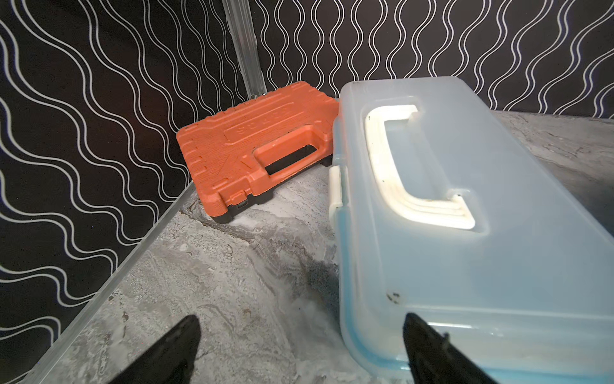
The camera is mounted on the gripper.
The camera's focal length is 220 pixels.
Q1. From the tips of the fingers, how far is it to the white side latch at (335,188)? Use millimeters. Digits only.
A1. 102

